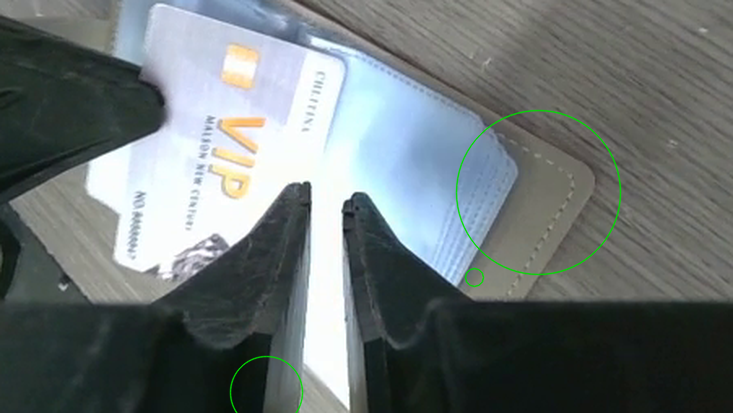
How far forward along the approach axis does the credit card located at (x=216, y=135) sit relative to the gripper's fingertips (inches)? 1.2 inches.
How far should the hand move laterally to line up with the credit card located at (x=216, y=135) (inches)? Left 1.2 inches.
